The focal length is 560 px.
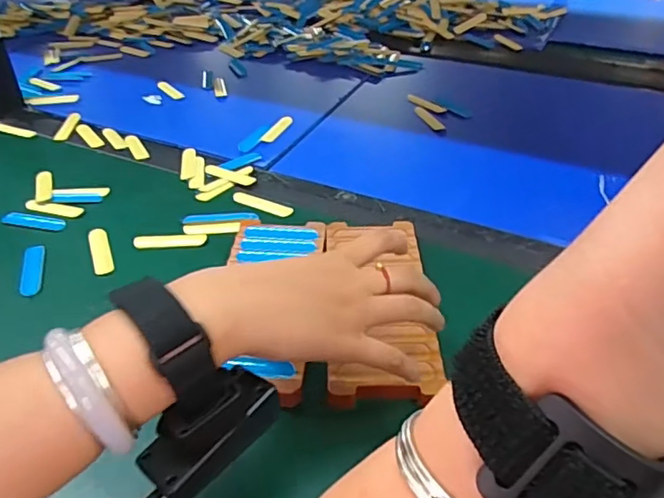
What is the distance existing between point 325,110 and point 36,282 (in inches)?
15.04

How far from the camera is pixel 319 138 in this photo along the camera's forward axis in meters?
0.625

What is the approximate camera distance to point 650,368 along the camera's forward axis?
0.440ft

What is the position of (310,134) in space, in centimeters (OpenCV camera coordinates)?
(-2.5, -13.0, 63.0)

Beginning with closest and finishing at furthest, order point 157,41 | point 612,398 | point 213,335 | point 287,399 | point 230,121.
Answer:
1. point 612,398
2. point 213,335
3. point 287,399
4. point 230,121
5. point 157,41

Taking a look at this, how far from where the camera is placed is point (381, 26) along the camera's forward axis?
89.3 centimetres

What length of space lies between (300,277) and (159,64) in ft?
2.003

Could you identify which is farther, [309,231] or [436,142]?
[436,142]

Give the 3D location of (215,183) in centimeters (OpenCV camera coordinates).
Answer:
(-11.5, -6.4, 54.6)

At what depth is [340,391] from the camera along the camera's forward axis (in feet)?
1.150

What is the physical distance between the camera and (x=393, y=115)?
66.5 cm

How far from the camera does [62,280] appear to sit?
1.456 feet

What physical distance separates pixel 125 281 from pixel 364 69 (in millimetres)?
467

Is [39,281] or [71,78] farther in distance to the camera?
[71,78]

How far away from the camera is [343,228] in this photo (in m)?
0.473

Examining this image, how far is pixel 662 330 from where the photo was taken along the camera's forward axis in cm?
13.0

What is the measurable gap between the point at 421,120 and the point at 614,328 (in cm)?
54.7

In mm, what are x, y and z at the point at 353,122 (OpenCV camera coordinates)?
(25, -148, 653)

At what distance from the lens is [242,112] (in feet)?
2.198

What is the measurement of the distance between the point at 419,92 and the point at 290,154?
0.715 feet

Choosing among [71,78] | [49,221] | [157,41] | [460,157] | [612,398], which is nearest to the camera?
[612,398]

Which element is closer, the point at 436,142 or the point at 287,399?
the point at 287,399

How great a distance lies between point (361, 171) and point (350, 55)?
0.295 meters
